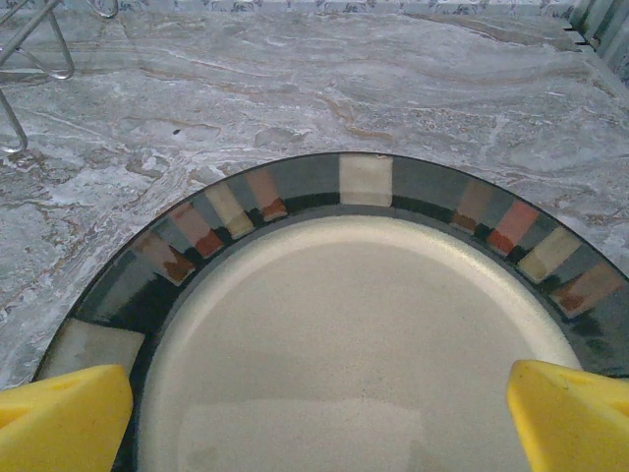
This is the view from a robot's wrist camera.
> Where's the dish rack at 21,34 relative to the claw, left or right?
left
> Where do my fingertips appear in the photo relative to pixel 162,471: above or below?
above
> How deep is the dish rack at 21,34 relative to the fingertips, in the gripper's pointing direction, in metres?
0.303
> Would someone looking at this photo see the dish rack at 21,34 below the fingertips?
no
